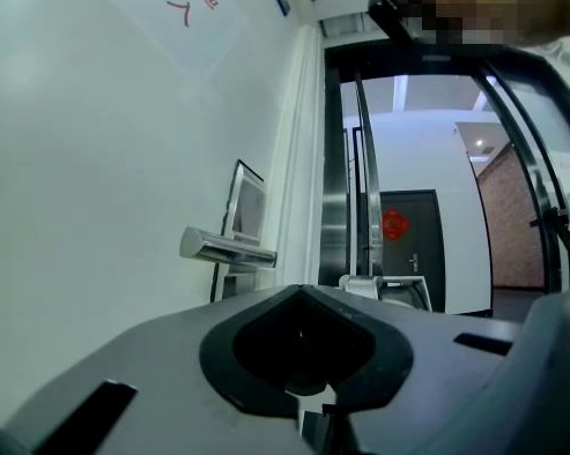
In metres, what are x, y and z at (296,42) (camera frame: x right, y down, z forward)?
(0.033, -0.650, 0.412)

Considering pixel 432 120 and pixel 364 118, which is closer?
pixel 364 118

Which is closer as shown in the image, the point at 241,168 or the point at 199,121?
the point at 199,121

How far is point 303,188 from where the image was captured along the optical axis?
0.346 meters

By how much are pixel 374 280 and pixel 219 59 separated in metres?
0.326

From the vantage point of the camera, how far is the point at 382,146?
3123 mm

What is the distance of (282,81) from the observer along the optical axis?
0.337 m

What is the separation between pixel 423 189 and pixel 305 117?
3.489 meters

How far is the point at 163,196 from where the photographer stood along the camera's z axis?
0.141 meters

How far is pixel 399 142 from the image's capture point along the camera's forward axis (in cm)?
301.5

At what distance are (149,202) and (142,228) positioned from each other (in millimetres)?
22

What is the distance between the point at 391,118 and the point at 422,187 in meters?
1.868

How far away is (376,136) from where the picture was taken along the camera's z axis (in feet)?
10.499

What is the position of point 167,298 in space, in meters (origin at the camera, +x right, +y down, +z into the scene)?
(-0.111, 0.070, 0.147)

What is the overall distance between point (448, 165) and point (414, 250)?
1.982m

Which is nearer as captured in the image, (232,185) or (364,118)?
(232,185)

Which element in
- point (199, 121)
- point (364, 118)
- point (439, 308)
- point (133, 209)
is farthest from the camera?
point (439, 308)

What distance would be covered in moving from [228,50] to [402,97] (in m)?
4.591

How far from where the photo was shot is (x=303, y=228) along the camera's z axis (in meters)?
0.338

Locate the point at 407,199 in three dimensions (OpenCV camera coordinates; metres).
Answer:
(2.275, -0.475, 2.786)

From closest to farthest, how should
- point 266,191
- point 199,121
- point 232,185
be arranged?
1. point 199,121
2. point 232,185
3. point 266,191

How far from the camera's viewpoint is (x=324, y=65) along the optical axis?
742 mm

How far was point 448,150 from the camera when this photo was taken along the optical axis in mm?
2622
